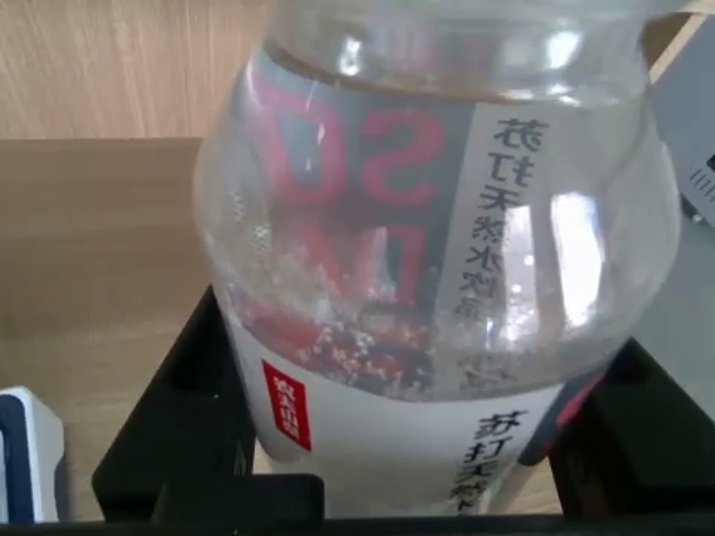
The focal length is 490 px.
Estimate the camera's range to pixel (160, 154). Roughly is fine.
Answer:
about 485 mm
In three-dimensional space, how far apart are pixel (160, 154) and pixel (42, 103)? Roughly is fine.
Answer:
about 107 mm
Which of pixel (49, 335) and pixel (42, 103) is at the front, depth-wise?
Answer:
pixel (49, 335)
Depth reading at pixel (85, 410)? Roughly is fine.
Answer:
about 332 mm
How far would I have to move to get from pixel (85, 410) to pixel (167, 39) in a straight line? Roughly is fine.
Answer:
about 305 mm
